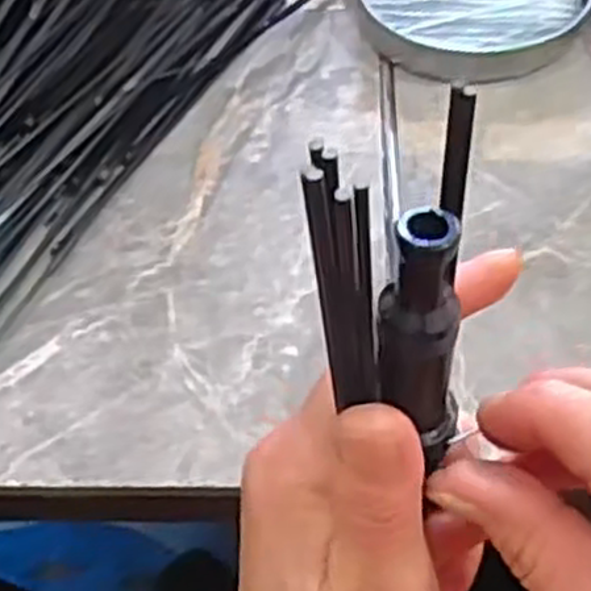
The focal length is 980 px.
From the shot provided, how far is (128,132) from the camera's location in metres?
0.53

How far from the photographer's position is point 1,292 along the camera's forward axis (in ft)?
1.59

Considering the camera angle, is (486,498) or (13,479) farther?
(13,479)

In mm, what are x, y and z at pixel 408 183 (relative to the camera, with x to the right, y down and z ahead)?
(61, -60, 530)

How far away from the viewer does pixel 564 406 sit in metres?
0.22

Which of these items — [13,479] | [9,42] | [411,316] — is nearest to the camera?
[411,316]

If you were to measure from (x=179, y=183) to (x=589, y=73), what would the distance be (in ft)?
0.81

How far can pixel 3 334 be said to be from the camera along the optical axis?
1.563 feet

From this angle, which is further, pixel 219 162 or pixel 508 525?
pixel 219 162

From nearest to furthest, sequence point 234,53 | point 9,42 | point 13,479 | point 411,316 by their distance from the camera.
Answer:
1. point 411,316
2. point 13,479
3. point 9,42
4. point 234,53

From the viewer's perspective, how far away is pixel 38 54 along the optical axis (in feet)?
1.70

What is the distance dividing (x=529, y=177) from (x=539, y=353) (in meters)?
0.12

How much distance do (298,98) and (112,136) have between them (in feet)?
0.34

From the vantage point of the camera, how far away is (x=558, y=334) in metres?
0.47

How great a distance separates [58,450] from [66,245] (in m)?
0.11

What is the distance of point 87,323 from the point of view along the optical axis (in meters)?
0.48

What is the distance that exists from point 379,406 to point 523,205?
33.7 cm

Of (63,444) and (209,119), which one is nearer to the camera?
(63,444)

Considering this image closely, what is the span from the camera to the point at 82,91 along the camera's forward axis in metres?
0.52

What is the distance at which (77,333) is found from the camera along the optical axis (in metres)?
0.48

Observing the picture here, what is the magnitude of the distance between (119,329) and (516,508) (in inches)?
11.33

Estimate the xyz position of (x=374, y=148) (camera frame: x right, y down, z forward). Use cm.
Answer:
(4.3, -8.0, 53.8)

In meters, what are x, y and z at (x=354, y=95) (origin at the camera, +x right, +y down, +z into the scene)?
(0.034, -0.112, 0.558)
